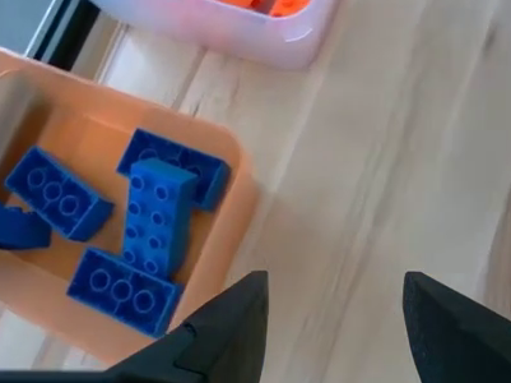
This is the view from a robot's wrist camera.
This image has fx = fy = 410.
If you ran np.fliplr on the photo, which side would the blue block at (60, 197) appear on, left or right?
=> Right.
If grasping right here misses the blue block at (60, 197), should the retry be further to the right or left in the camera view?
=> Left.
